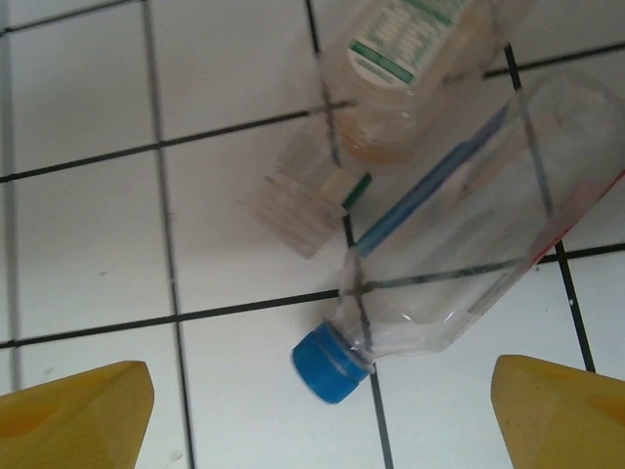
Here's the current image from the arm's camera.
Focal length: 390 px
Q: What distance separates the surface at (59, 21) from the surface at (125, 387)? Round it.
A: Approx. 27 centimeters
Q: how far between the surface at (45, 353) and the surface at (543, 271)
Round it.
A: Approx. 27 centimeters
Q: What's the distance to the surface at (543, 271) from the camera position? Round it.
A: Approx. 19 centimeters
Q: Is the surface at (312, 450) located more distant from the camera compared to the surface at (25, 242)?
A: No
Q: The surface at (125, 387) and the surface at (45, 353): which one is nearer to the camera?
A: The surface at (125, 387)
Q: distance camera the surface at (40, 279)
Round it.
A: Approx. 22 centimeters
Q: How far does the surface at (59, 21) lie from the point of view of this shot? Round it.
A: Approx. 25 centimeters
